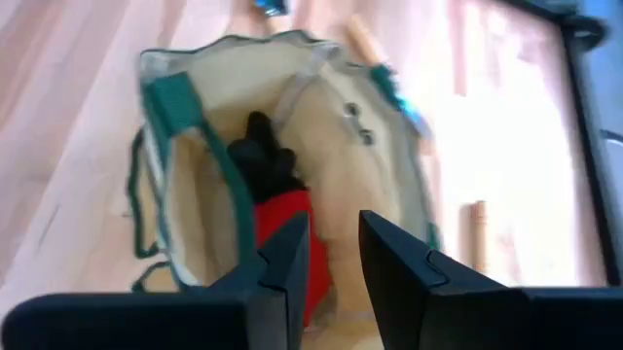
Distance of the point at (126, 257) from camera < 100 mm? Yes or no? No
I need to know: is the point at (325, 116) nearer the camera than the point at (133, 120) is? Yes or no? Yes
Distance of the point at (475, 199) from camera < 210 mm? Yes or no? No
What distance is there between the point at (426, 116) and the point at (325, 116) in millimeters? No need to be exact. About 212 mm, straight-line.
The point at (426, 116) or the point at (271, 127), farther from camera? Farther: the point at (426, 116)
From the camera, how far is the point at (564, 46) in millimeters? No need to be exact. Somewhere near 497 mm.
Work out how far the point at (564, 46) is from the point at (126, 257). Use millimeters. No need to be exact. Somewhere around 658 mm.
